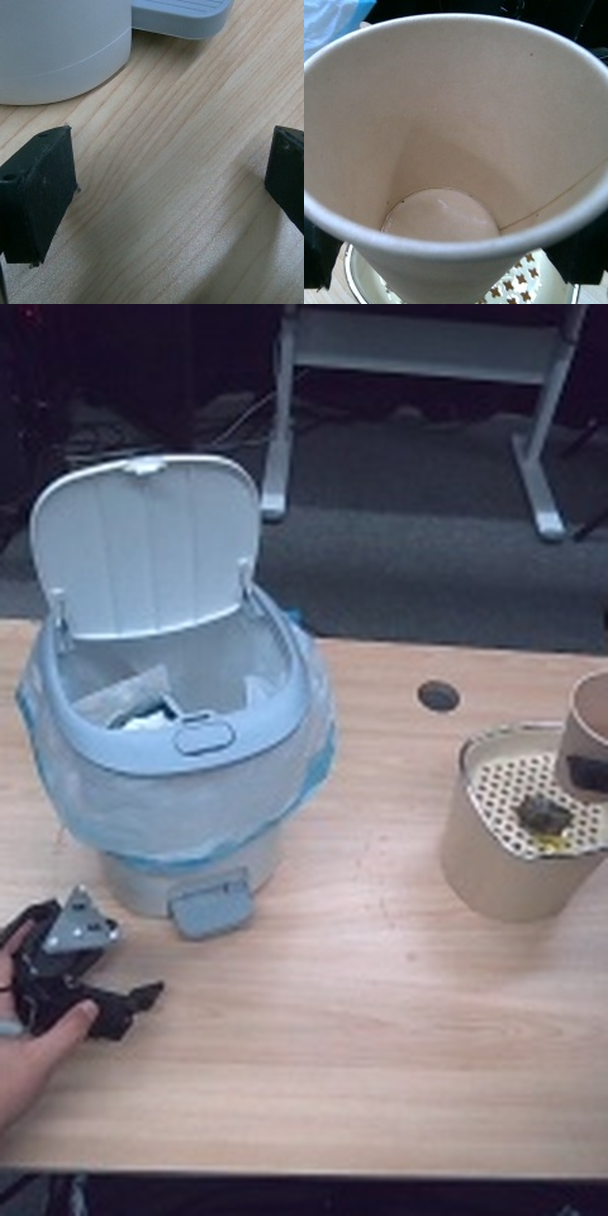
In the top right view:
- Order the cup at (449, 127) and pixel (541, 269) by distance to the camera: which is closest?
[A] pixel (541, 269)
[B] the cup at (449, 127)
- [B]
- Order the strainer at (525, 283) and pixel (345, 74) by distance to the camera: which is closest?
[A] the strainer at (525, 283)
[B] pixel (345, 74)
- [B]
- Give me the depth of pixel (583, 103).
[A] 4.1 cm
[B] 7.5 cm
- [B]
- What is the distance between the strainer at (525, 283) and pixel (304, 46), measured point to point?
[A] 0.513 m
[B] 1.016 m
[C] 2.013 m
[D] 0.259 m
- [D]
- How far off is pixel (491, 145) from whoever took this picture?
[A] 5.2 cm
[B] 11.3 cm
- [B]
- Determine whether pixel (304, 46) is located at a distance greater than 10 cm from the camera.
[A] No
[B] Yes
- [B]
